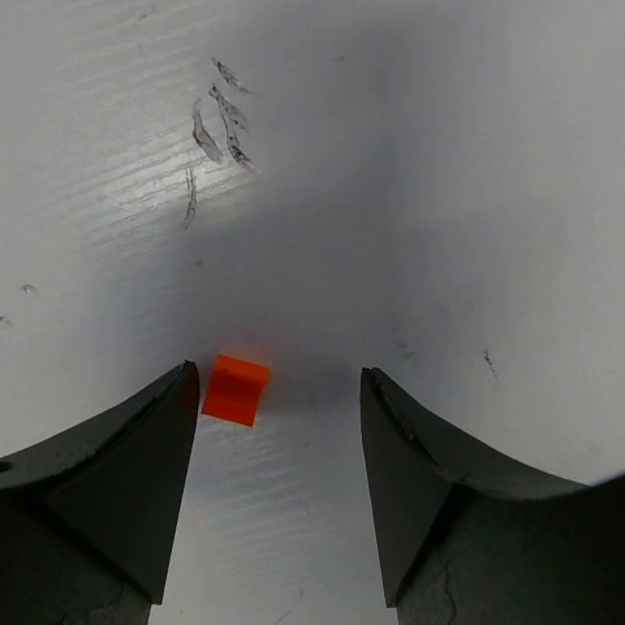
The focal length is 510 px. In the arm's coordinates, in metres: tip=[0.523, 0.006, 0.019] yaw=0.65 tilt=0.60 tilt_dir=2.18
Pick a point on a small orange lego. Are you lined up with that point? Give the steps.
Small orange lego: pixel (237, 384)
Going straight down, the gripper lands at: (277, 370)
Offset right in the picture ≈ -0.012 m
Offset up in the picture ≈ -0.004 m
Picture right, in the arm's axes = (cos(yaw), sin(yaw)) = (cos(0.65), sin(0.65)) = (0.796, 0.605)
Picture up, in the arm's axes = (-sin(yaw), cos(yaw)) = (-0.605, 0.796)
Move = offset right × picture right + offset up × picture up = -0.012 × (0.796, 0.605) + (-0.004) × (-0.605, 0.796) = (-0.007, -0.010) m
Goal = tip + move = (0.523, 0.006) + (-0.007, -0.010) = (0.516, -0.004) m
Distance to move = √((-0.007)² + (-0.010)²) = 0.012 m
Lined up (within 0.02 m)? 0.012 < 0.02, so yes
